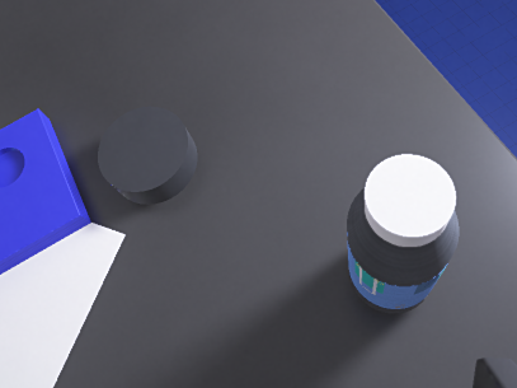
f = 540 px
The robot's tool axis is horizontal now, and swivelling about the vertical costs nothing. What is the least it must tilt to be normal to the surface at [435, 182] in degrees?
90 deg.
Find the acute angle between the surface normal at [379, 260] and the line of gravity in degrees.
69 deg.
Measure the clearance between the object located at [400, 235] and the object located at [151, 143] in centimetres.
10.7 cm.
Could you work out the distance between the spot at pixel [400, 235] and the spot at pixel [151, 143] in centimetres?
18.4 cm.
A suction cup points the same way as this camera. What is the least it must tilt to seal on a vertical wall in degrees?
67 deg.
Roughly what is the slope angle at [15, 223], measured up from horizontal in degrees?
0 deg.
